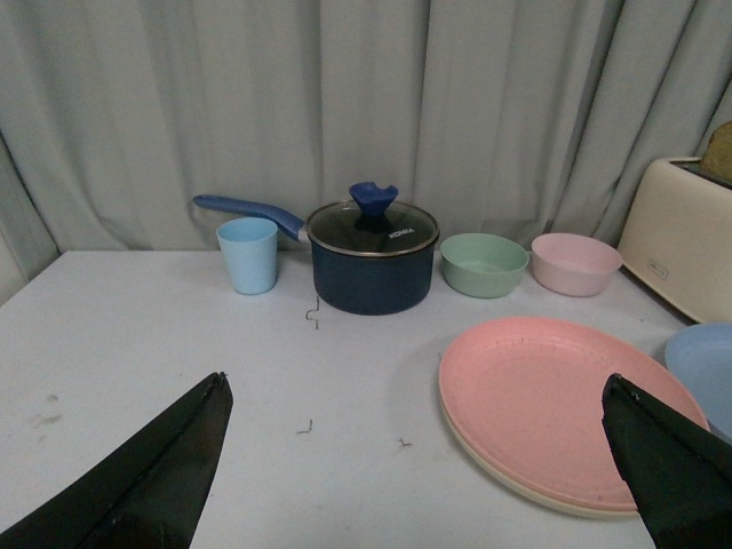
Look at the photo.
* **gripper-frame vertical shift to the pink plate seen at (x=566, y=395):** 24.6cm down
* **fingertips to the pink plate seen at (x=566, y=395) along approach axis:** 24.8cm
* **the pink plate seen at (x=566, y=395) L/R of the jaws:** right
